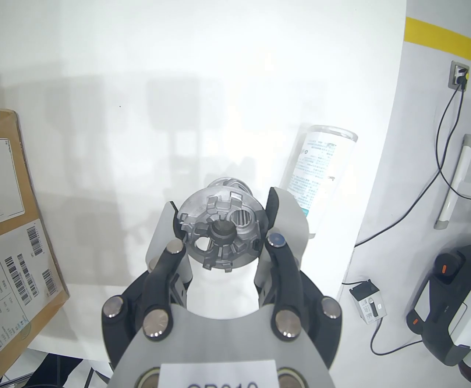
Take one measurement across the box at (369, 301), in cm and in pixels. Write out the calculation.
True size ~ 14.6 cm
Endpoints: (356, 307), (381, 296)
Apparent size = sqrt((381 - 356)**2 + (307 - 296)**2) = 27 px
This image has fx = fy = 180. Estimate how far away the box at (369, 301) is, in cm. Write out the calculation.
Distance from the camera = focal length * true size / apparent size = 180 * 14.6 / 27 = 97.3 cm
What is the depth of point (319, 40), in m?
0.142
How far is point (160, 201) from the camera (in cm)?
18.4
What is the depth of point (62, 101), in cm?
15.0
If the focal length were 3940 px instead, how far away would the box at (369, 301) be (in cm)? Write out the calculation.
Distance from the camera = focal length * true size / apparent size = 3940 * 14.6 / 27 = 2130.5 cm
